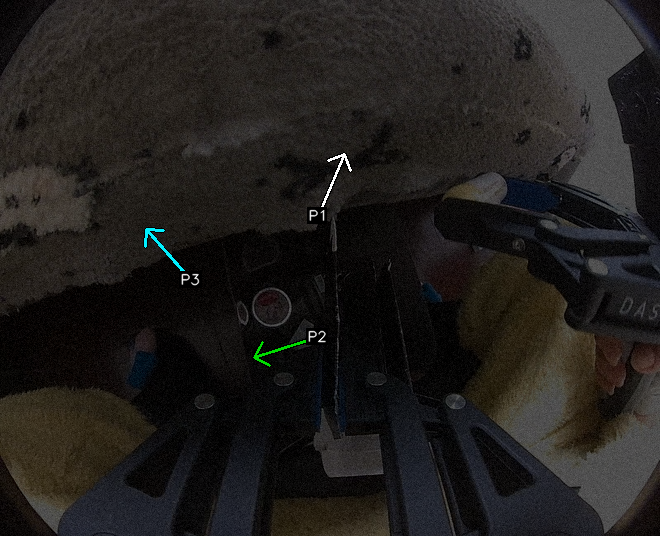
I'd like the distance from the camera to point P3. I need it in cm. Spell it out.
Twelve centimetres.
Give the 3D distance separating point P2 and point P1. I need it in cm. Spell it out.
Thirty-five centimetres.
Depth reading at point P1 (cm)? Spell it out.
Fourteen centimetres.
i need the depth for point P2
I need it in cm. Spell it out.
Thirty-eight centimetres.
